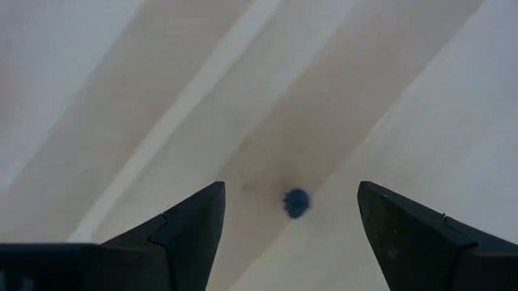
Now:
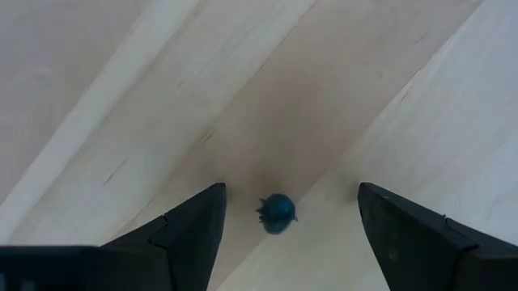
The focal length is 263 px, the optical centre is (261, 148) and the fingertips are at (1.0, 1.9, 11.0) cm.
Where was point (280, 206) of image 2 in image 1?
[298, 198]
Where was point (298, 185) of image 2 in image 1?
[312, 182]
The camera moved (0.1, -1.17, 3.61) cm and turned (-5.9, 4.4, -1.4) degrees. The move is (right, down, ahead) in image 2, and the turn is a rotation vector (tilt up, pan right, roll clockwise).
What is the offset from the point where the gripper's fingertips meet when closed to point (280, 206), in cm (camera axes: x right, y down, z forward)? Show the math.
Match in image 1: (298, 198)
Lens distortion: small
With the camera's turn undone = (298, 198) rotated by (5.9, -4.4, 1.4) degrees = (276, 171)
Disparity in y = 171 − 206 = -35 px
Pixels from centre = 171 − 148 = 23 px
Depth = (focal length × move down − pixels from centre × move ahead) ÷ disparity = (263 × (-1.17) − 23 × 3.61) ÷ (-35) = (-307.71 − 83.03) ÷ (-35) = -390.74 ÷ (-35) = 11.2 cm
Right of the camera = (x − centre x) × depth ÷ focal length = (280 − 261) × 11.2 ÷ 263 = 0.8 cm
Down from the camera = (y − centre y) × depth ÷ focal length = (206 − 148) × 11.2 ÷ 263 = 2.5 cm
From the fingertips = (right, down, depth) − fingertips = (0.8, 2.5, 11.2) − (1.0, 1.9, 11.0) = (-0.2, 0.6, 0.2) cm
Would closing now pinch that exact spot? yes
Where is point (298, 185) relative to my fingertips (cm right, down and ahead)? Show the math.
Match in image 1: (312, 182)
Lens distortion: small
With the camera's turn undone = (312, 182) rotated by (5.9, -4.4, 1.4) degrees = (290, 155)
Disparity in y = 155 − 185 = -30 px
Pixels from centre = 155 − 148 = 7 px
Depth = (focal length × move down − pixels from centre × move ahead) ÷ disparity = (263 × (-1.17) − 7 × 3.61) ÷ (-30) = (-307.71 − 25.27) ÷ (-30) = -332.98 ÷ (-30) = 11.1 cm
Right of the camera = (x − centre x) × depth ÷ focal length = (298 − 261) × 11.1 ÷ 263 = 1.6 cm
Down from the camera = (y − centre y) × depth ÷ focal length = (185 − 148) × 11.1 ÷ 263 = 1.6 cm
From the fingertips = (right, down, depth) − fingertips = (1.6, 1.6, 11.1) − (1.0, 1.9, 11.0) = (0.6, -0.3, 0.1) cm
Would closing now pinch that exact spot? yes
